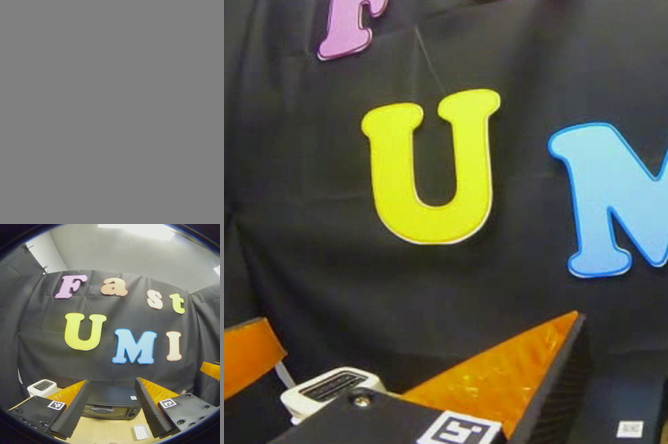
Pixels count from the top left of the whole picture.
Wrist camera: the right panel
**Question:** Tell me how far into the scene the spot at (629, 313) sits, measured from the camera.
A) 27 inches
B) 57 inches
C) 120 inches
**Answer:** A)

**Question:** Tell me how far into the scene the spot at (355, 183) sits, measured from the camera.
A) 9 inches
B) 18 inches
C) 36 inches
D) 5 inches
**Answer:** C)

**Question:** Tell me how far into the scene the spot at (481, 170) sits, measured from the camera.
A) 15 inches
B) 31 inches
C) 7 inches
D) 64 inches
**Answer:** B)

**Question:** Tell me how far into the scene the spot at (561, 178) sits, measured from the camera.
A) 12 inches
B) 18 inches
C) 28 inches
**Answer:** C)

**Question:** Tell me how far into the scene the spot at (385, 200) sits, measured from the camera.
A) 81 inches
B) 53 inches
C) 122 inches
D) 35 inches
**Answer:** D)

**Question:** Tell me how far into the scene the spot at (645, 413) sits, measured from the camera.
A) 18 inches
B) 7 inches
C) 11 inches
**Answer:** A)

